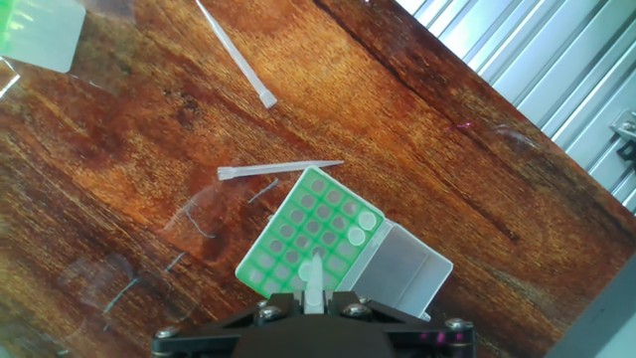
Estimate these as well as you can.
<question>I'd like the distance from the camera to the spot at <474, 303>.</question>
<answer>About 55.2 cm.</answer>
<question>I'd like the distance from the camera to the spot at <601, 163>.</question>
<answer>About 55.4 cm.</answer>
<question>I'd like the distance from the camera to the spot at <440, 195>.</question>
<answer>About 54.6 cm.</answer>
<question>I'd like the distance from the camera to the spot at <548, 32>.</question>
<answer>About 54.6 cm.</answer>
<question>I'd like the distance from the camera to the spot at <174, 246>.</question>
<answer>About 54.1 cm.</answer>
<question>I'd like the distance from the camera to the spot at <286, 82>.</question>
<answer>About 53.8 cm.</answer>
